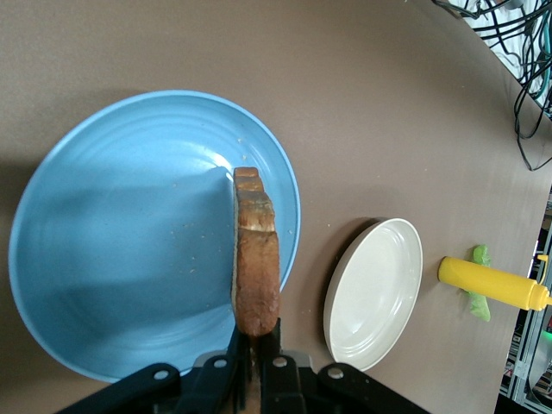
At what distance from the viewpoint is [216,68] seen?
25.0 centimetres

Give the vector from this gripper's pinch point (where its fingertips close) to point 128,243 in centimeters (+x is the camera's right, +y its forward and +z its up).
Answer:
(-9.1, 5.9, 4.0)

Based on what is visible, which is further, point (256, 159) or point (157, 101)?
point (256, 159)

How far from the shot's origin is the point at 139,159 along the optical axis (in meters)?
0.217

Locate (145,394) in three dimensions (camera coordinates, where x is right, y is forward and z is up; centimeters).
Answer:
(-4.0, 10.0, -5.5)

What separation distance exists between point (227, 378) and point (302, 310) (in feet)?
0.896

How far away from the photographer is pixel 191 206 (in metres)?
0.249

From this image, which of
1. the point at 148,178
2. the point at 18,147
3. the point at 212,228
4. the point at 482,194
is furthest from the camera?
the point at 482,194

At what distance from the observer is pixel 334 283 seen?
1.223 feet

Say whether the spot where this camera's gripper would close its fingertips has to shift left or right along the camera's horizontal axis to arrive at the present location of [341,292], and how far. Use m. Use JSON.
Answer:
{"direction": "right", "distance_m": 0.086}

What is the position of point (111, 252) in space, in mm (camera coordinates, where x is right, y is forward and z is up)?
(-109, 217, -27)

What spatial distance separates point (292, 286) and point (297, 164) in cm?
12.9

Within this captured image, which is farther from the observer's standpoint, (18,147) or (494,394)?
(494,394)

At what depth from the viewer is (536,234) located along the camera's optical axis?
1.147 metres

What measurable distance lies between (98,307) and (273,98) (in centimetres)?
20.9

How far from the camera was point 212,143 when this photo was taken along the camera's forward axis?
246 mm

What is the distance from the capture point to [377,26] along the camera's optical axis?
1.193ft

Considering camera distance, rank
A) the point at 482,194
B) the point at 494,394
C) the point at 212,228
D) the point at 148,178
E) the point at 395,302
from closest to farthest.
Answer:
1. the point at 148,178
2. the point at 212,228
3. the point at 395,302
4. the point at 482,194
5. the point at 494,394

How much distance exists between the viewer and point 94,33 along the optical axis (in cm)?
19.5

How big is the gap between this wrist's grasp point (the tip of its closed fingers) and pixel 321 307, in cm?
24.3

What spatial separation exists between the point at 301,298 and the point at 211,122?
8.55 inches

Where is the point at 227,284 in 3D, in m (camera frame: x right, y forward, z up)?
(-0.044, 0.282, -0.062)

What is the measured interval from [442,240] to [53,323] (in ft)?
1.917

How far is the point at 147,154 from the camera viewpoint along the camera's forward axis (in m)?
0.220

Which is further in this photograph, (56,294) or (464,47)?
(464,47)

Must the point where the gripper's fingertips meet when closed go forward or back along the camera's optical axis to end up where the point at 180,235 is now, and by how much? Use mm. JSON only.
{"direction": "forward", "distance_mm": 83}

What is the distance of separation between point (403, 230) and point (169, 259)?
319 millimetres
